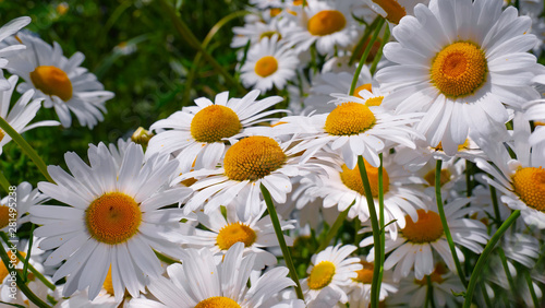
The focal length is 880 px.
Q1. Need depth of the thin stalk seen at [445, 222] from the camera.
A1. Roughly 282 mm.

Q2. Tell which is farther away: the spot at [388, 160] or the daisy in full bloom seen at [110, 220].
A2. The spot at [388, 160].

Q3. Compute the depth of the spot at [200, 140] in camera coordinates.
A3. Roughly 313 mm.

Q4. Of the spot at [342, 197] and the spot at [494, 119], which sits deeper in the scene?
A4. The spot at [342, 197].

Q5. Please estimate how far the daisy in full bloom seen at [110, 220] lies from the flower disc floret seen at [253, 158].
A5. Roughly 50 mm.

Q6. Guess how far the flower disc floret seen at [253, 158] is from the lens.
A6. Roughly 283 mm.

